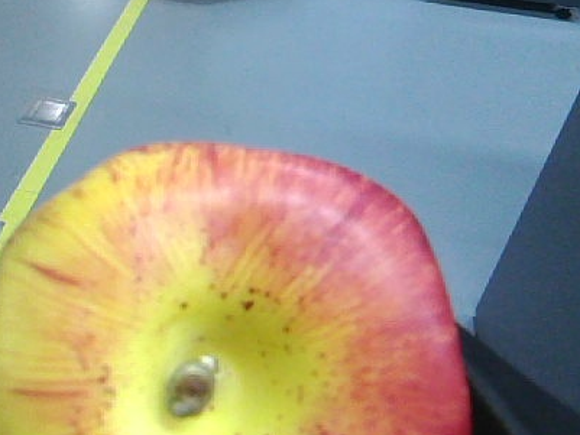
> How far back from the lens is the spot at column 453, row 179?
5.7 ft.
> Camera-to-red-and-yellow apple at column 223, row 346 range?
0.3 ft.
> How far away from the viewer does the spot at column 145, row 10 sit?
7.1 ft.
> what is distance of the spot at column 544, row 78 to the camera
6.9 ft.
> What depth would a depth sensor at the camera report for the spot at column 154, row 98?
6.1 ft.
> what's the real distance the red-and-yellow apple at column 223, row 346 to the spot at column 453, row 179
5.6 ft.
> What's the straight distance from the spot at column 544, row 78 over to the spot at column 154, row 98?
3.6 ft.
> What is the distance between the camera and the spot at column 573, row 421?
0.3 ft.
